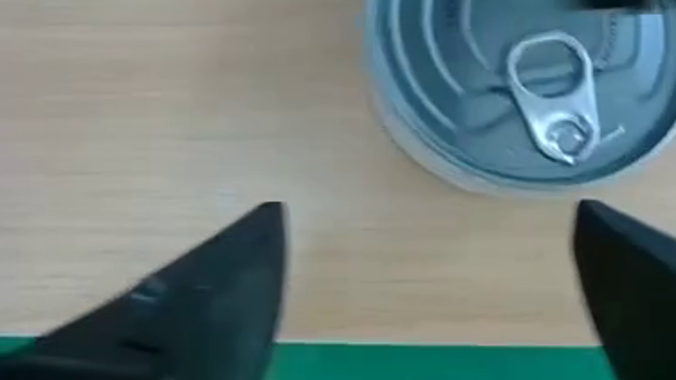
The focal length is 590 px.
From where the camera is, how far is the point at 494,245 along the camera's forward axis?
16.8cm

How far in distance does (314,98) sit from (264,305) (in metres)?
0.09

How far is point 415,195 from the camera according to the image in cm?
17.0

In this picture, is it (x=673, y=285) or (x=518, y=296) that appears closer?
(x=673, y=285)

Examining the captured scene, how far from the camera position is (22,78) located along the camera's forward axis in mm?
174

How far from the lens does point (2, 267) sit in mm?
168

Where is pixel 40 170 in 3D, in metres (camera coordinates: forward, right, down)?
(0.171, -0.083, -0.006)

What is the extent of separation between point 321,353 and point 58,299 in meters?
0.07

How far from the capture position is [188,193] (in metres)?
0.17

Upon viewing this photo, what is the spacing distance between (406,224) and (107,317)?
0.11 meters

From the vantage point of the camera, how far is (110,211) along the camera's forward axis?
17.0 centimetres

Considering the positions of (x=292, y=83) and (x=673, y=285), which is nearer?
(x=673, y=285)

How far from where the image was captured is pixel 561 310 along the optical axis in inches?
6.54

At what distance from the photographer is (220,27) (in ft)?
0.58

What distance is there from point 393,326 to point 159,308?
0.11m

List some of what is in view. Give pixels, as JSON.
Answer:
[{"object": "silver tin", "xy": [536, 56]}]

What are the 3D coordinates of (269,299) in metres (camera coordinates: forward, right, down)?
(0.095, -0.010, 0.017)
